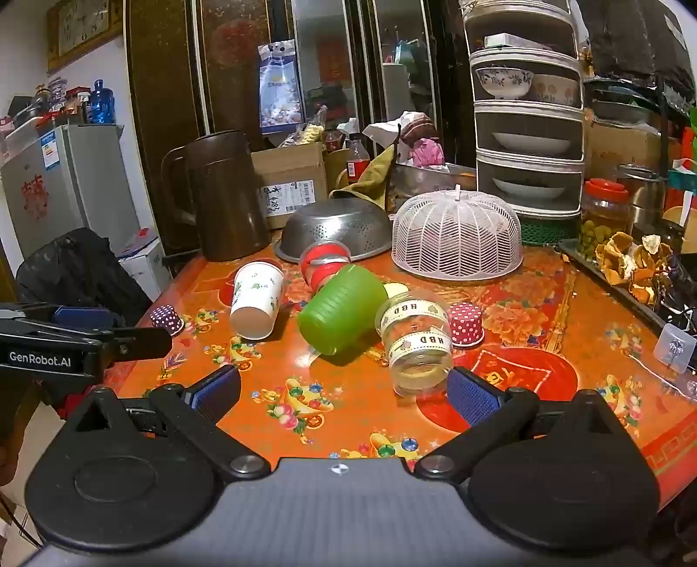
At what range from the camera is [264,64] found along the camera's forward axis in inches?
36.07

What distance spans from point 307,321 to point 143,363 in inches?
8.91

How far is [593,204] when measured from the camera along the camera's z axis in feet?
1.256

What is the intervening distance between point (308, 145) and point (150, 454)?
28.08 inches

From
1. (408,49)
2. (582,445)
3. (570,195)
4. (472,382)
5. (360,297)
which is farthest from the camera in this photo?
(408,49)

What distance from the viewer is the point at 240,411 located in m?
0.272

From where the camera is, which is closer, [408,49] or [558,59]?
[558,59]

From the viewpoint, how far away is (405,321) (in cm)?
26.4

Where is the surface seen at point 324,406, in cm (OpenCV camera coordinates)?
(-1.8, 10.1, 27.1)

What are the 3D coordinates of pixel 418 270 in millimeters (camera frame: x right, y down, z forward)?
(104, -29, 449)

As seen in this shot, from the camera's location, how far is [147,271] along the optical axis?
3.635ft

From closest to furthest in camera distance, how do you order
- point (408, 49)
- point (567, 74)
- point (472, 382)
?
point (472, 382), point (567, 74), point (408, 49)

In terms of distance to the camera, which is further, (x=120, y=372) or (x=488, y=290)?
(x=488, y=290)

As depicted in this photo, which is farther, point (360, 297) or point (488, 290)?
point (488, 290)

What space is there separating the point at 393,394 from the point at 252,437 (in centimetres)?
12.8

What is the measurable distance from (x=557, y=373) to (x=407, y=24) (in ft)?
4.143

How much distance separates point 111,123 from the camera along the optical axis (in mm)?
1232

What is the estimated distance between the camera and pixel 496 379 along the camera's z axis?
268 mm

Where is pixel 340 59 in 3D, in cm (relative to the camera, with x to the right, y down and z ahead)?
(-1.3, -84.0, 96.1)

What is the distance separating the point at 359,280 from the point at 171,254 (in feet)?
3.808

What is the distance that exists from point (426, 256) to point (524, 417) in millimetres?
380

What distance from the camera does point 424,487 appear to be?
49mm

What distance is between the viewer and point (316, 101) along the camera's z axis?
1006 millimetres
